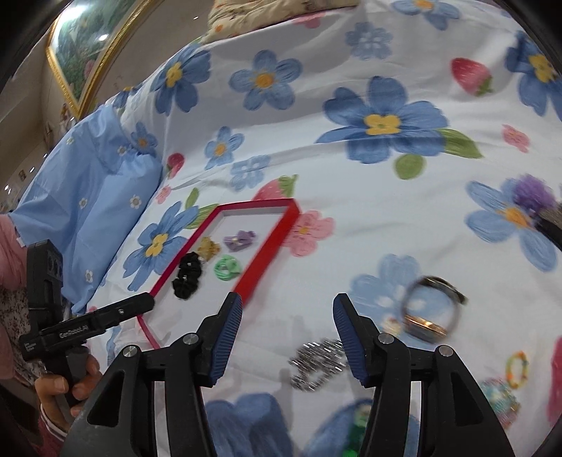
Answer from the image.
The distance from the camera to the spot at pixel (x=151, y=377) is 6 cm.
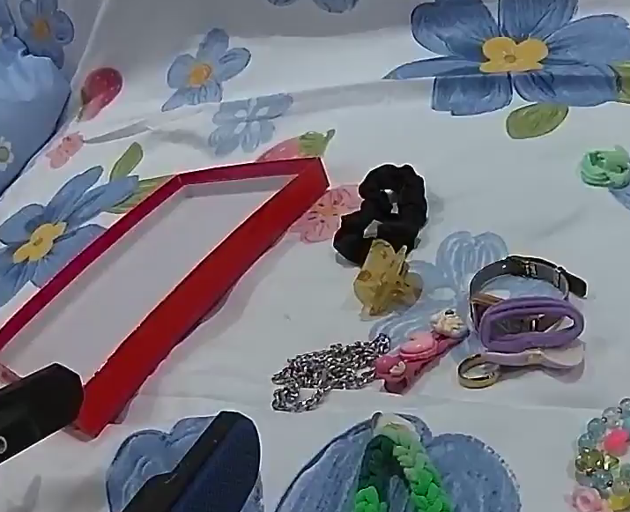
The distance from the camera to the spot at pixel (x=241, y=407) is 28 cm.
